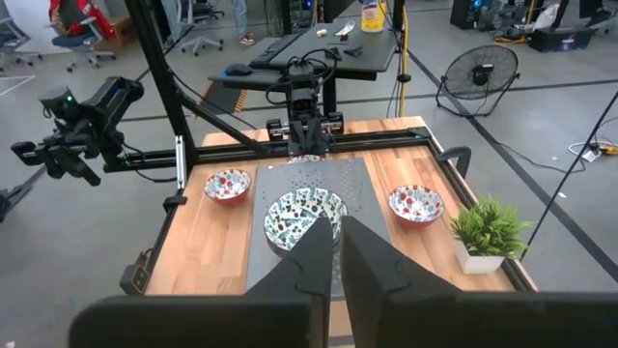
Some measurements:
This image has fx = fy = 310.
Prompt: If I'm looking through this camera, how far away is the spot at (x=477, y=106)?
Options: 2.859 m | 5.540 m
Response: 2.859 m

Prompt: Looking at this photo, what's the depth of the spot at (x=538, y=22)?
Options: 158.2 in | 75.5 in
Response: 158.2 in

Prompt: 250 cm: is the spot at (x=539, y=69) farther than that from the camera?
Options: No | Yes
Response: Yes

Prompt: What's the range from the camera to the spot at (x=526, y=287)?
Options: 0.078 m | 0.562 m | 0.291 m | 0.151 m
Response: 0.562 m

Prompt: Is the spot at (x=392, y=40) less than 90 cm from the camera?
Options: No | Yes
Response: No

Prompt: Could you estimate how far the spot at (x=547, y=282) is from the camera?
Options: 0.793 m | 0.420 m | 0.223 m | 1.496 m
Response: 1.496 m

